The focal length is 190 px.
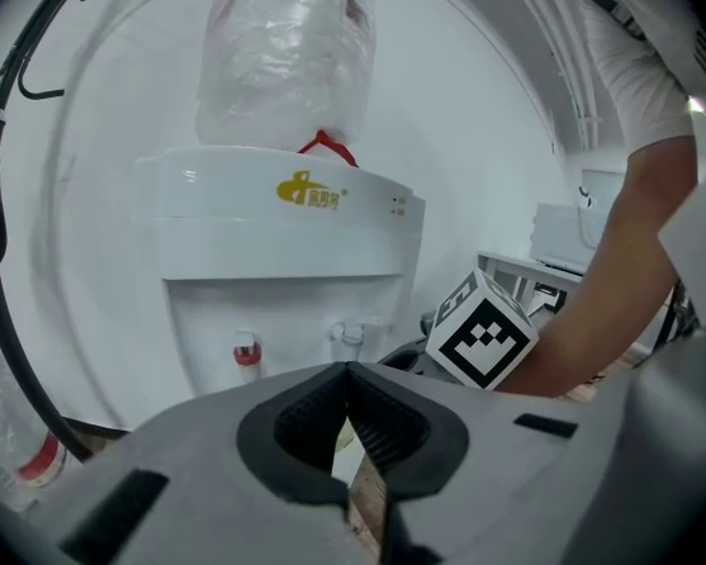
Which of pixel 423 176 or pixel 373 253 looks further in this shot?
pixel 423 176

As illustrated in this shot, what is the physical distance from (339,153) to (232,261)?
181 mm

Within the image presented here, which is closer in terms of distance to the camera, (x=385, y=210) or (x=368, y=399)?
(x=368, y=399)

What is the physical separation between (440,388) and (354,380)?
0.135 feet

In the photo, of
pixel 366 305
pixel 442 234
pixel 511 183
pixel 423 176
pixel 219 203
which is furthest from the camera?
pixel 511 183

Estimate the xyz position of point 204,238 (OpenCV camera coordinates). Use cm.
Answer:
(-11.0, -3.2, 11.8)

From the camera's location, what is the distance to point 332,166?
15.0cm

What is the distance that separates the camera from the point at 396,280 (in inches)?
9.17

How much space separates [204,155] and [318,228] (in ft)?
0.36

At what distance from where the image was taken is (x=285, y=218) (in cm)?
14.5

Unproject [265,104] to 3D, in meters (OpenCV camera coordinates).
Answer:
(-0.089, -0.184, 0.140)

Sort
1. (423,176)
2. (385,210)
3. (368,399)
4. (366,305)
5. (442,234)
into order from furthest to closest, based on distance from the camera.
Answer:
1. (442,234)
2. (423,176)
3. (366,305)
4. (385,210)
5. (368,399)

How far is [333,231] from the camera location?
16.9 cm

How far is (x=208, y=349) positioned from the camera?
15.6cm

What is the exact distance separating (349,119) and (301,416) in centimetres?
29.3

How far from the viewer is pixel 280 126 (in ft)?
0.52

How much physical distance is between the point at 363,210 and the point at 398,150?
1.477ft

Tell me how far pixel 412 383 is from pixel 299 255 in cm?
12.8

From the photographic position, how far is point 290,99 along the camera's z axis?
0.14m

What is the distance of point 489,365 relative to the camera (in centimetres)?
12.0

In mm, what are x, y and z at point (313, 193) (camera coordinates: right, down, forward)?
(-33, -76, 149)

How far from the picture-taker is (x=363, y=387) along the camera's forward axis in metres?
0.09
